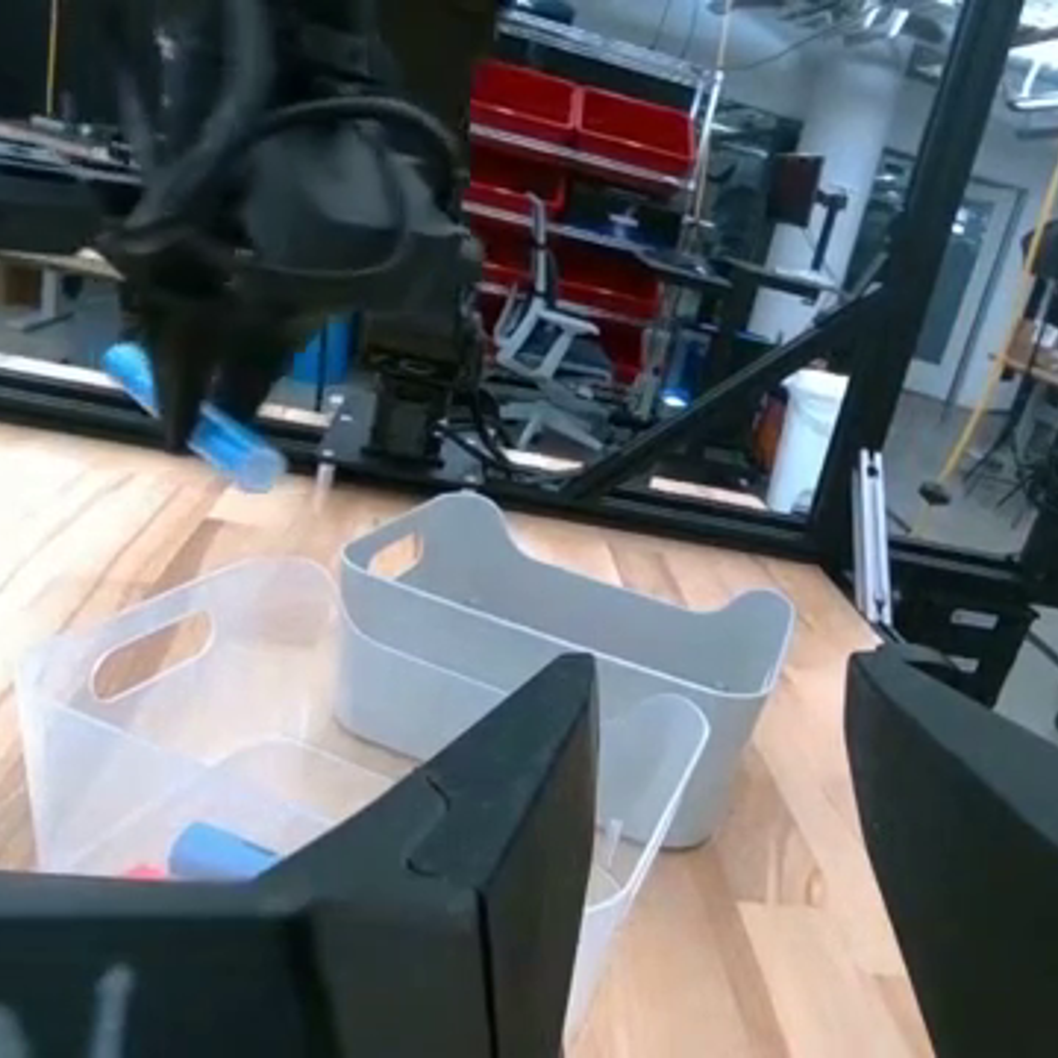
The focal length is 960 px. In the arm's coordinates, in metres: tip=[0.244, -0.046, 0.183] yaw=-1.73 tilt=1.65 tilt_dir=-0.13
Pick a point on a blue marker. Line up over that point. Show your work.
Blue marker: at (227, 442)
Going straight down, the gripper lands: below the image
Offset right in the image ≈ -0.158 m
Offset up in the image ≈ 0.248 m
Image right, in the arm's axes = (cos(yaw), sin(yaw)) = (cos(-1.73), sin(-1.73)) = (-0.159, -0.987)
Image up, in the arm's axes = (-sin(yaw), cos(yaw)) = (0.987, -0.159)
Move = offset right × image right + offset up × image up = -0.158 × (-0.159, -0.987) + 0.248 × (0.987, -0.159) = (0.270, 0.117) m
Target = tip + move = (0.244, -0.046) + (0.270, 0.117) = (0.514, 0.071) m
Distance to move = √(0.270² + 0.117²) = 0.294 m
Lined up to begin with (within 0.02 m)? 0.294 ≥ 0.02, so no
